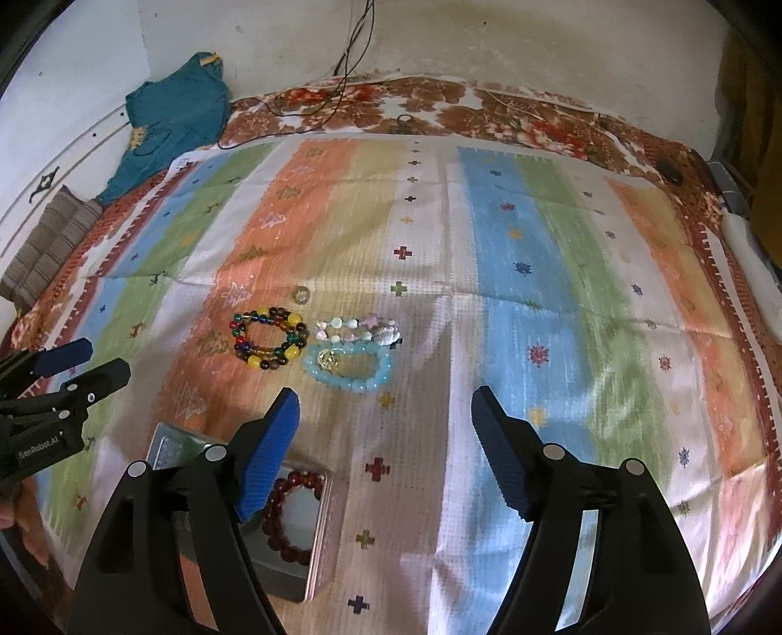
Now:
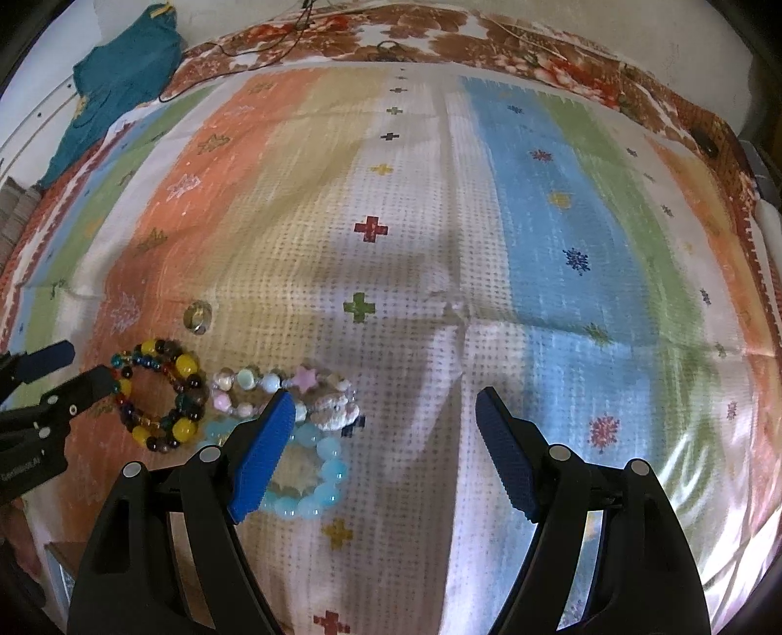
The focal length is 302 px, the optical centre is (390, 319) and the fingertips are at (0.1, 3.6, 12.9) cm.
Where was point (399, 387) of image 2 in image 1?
[419, 323]
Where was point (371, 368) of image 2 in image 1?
[405, 315]
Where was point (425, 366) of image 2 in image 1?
[432, 313]
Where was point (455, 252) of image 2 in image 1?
[448, 264]
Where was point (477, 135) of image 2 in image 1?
[465, 195]
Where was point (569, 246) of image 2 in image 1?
[518, 261]
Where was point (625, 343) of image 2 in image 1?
[553, 311]
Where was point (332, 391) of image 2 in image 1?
[385, 325]
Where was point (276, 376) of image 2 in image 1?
[355, 320]
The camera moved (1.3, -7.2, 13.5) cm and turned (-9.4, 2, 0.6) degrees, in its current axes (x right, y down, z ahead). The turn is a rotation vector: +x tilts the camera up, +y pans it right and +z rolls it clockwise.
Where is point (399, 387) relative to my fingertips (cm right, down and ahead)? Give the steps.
Same point in image 1: (419, 323)
Lens distortion: small
Without the rotation = (419, 323) rotated by (9.4, -2, -0.6) degrees = (408, 273)
Disparity in y = 273 − 387 = -114 px
Pixels from centre = 273 − 319 = -46 px
Depth = (focal length × move down − pixels from centre × move ahead) / disparity = (302 × (-7.2) − (-46) × 13.5) / (-114) = (-2174.4 − (-621)) / (-114) = -1553.4 / (-114) = 13.6 cm
Right of the camera = (x − centre x) × depth / focal length = (399 − 390) × 13.6 / 302 = 0.4 cm
Down from the camera = (y − centre y) × depth / focal length = (387 − 319) × 13.6 / 302 = 3.1 cm
Offset = (right, down, depth) − fingertips = (0.4, 3.1, 13.6) − (0.1, 3.6, 12.9) = (0.3, -0.5, 0.7) cm
Between the fingers? maybe
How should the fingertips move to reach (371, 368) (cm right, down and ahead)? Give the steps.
Same point in image 1: (405, 315)
Lens distortion: small
Without the rotation = (405, 315) rotated by (9.4, -2, -0.6) degrees = (394, 265)
Disparity in y = 265 − 368 = -103 px
Pixels from centre = 265 − 319 = -54 px
Depth = (focal length × move down − pixels from centre × move ahead) / disparity = (302 × (-7.2) − (-54) × 13.5) / (-103) = (-2174.4 − (-729)) / (-103) = -1445.4 / (-103) = 14.0 cm
Right of the camera = (x − centre x) × depth / focal length = (371 − 390) × 14.0 / 302 = -0.9 cm
Down from the camera = (y − centre y) × depth / focal length = (368 − 319) × 14.0 / 302 = 2.3 cm
Offset = (right, down, depth) − fingertips = (-0.9, 2.3, 14.0) − (0.1, 3.6, 12.9) = (-1.0, -1.3, 1.1) cm
Between the fingers? maybe
